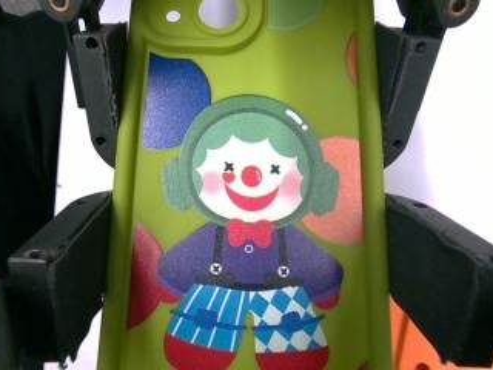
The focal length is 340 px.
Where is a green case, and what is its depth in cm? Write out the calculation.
Pixel: (248, 276)
Edge pixels: (114, 185), (382, 185)
Apparent size = 382 - 114 = 268 px
Actual size ≈ 6.7 cm
Depth = focal length × actual size / apparent size = 340 × 6.7 / 268 = 8.5 cm
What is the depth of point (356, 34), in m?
0.088
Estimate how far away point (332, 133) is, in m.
0.087
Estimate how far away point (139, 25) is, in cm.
9.0
